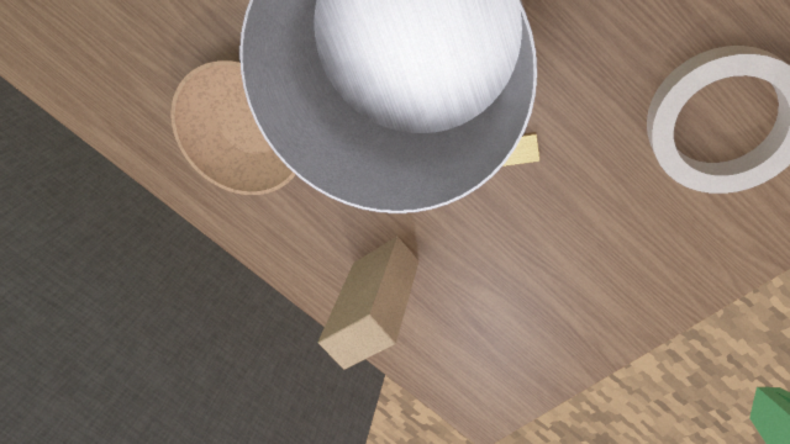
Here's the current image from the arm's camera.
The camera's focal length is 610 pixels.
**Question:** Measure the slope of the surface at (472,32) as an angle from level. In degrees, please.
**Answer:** 0

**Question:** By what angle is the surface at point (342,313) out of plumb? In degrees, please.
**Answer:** 0

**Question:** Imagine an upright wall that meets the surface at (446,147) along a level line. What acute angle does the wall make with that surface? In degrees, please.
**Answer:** 4

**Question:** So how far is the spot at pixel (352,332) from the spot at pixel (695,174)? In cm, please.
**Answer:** 29

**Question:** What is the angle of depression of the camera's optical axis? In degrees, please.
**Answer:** 58

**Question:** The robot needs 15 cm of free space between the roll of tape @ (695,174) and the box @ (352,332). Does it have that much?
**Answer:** Yes.

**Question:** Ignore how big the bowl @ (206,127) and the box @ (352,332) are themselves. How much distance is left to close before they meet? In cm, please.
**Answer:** 10

